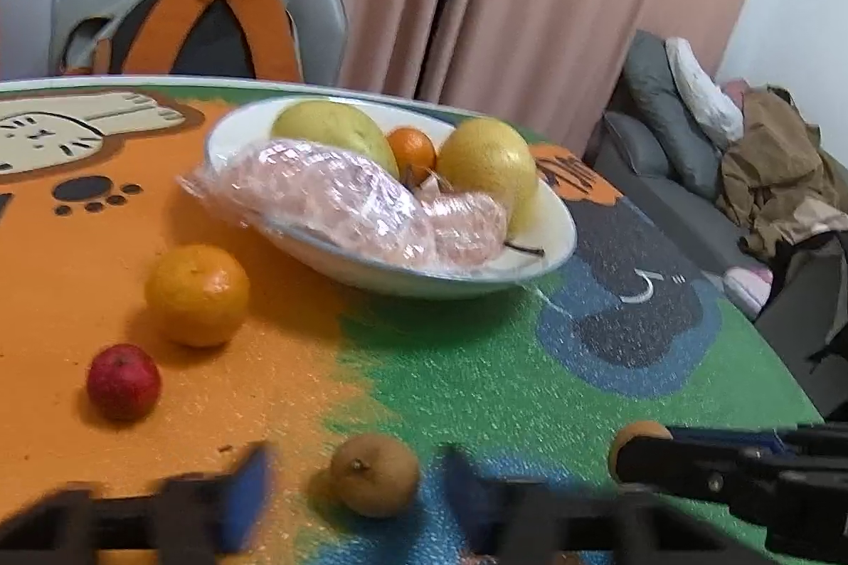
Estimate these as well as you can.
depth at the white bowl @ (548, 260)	250 mm
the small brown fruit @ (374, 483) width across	28 mm
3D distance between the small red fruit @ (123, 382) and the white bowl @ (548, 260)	200 mm
